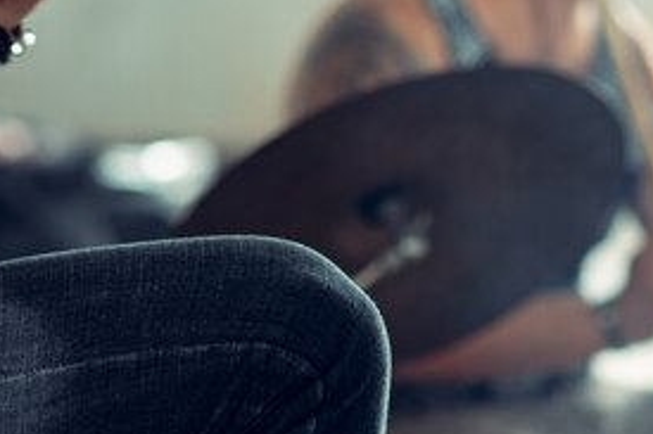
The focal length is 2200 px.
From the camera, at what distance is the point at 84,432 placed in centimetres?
140

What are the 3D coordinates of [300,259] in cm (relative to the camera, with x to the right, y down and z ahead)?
(-2, 3, 141)

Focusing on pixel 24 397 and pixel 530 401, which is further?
pixel 530 401

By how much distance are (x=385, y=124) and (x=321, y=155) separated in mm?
90

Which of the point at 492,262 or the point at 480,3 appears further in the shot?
the point at 480,3

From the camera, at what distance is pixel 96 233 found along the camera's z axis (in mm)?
5363

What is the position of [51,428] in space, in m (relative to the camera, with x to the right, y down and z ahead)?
(-0.17, 0.13, 1.38)

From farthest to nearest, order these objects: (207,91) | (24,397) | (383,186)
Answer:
(207,91) → (383,186) → (24,397)

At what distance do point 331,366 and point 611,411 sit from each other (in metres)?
1.67

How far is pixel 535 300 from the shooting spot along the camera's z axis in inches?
116

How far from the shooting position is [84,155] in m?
6.09

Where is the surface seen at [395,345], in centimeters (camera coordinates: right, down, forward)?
(8, 15, 253)

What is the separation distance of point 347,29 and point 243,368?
1697 mm

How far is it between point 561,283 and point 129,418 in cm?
166

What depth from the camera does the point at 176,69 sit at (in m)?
8.40

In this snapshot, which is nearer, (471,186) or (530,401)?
(471,186)

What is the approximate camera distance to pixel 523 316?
2.95 m

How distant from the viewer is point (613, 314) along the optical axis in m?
2.96

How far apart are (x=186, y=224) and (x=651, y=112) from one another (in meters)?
1.19

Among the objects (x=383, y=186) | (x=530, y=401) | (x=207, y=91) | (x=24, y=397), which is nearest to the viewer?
(x=24, y=397)

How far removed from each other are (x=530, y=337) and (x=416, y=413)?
0.64 ft

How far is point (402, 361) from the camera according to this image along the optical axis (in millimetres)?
2626

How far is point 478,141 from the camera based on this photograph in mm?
2405
